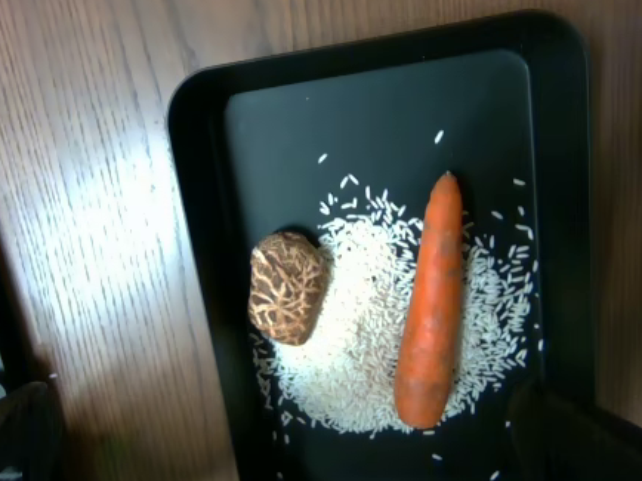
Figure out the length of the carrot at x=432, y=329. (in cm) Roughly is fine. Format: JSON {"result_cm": 13}
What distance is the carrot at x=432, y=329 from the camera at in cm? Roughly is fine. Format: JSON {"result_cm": 25}
